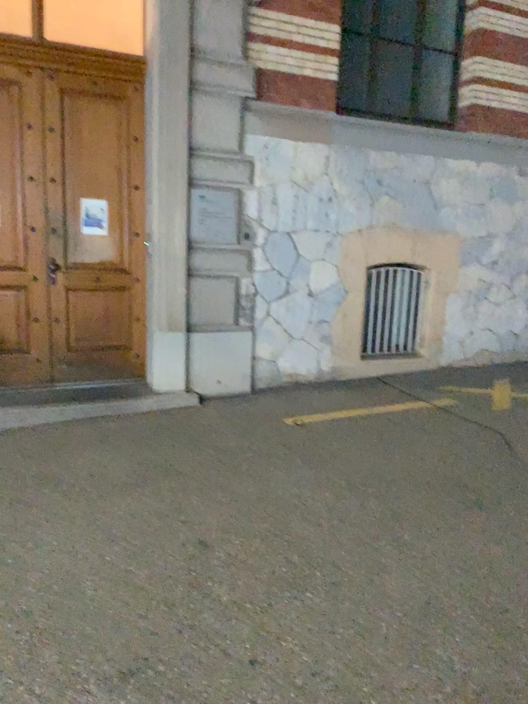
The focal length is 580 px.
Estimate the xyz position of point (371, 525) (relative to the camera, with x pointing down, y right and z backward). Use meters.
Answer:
(0.99, 0.59, -3.19)

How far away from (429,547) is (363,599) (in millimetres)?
601

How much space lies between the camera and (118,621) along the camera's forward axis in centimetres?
238

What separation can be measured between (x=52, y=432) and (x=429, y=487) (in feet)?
9.29

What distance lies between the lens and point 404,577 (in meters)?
2.72

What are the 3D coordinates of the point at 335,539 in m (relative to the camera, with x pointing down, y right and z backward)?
(1.02, 0.38, -3.05)

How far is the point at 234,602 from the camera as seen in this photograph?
252 cm

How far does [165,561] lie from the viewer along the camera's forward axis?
2.82 metres

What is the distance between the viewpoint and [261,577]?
2.70m

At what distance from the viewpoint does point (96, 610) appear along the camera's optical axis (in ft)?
8.03

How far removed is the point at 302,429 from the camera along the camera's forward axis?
467 centimetres

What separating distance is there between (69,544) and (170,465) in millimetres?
1073

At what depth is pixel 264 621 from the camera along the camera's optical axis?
2.39 metres

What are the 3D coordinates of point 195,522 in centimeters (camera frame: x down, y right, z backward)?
(97, -37, -319)

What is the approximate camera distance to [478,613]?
249cm

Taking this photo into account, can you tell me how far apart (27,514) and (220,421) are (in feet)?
6.10
